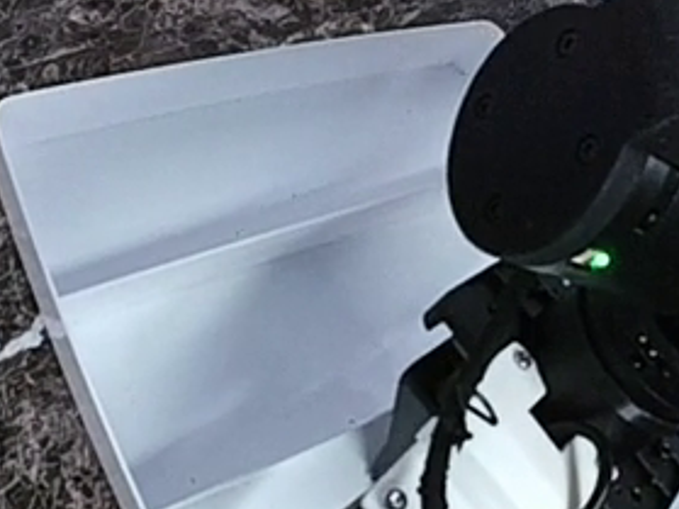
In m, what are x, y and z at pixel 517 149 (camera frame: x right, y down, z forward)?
(0.037, -0.022, 0.172)

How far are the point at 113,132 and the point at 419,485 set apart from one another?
0.215 metres

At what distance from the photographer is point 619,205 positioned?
0.153 meters

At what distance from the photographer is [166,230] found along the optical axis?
34.0 cm

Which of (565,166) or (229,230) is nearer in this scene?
(565,166)

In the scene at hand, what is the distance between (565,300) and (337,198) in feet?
0.525

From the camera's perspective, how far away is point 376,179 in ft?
1.297

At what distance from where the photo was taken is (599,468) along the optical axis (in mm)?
231

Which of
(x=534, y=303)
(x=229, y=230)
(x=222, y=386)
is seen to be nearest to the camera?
(x=534, y=303)

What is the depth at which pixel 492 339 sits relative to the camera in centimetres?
23.7

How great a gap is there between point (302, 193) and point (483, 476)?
0.628ft

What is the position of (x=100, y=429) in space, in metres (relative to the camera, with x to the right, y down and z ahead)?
(-0.082, 0.059, 0.275)

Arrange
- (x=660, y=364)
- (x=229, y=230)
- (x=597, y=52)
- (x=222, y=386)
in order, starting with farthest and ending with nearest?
(x=229, y=230) → (x=222, y=386) → (x=660, y=364) → (x=597, y=52)

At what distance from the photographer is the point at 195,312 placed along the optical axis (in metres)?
0.331

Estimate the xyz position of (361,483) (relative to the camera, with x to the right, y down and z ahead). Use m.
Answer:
(0.008, 0.092, 0.329)

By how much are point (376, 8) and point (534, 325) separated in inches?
10.28

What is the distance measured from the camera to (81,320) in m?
0.309

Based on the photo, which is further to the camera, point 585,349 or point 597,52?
point 585,349

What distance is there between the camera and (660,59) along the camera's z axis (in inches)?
5.65

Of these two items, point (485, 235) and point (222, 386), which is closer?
point (485, 235)

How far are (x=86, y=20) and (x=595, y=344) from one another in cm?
27.5

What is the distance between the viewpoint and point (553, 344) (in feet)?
0.788

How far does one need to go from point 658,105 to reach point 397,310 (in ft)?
0.779
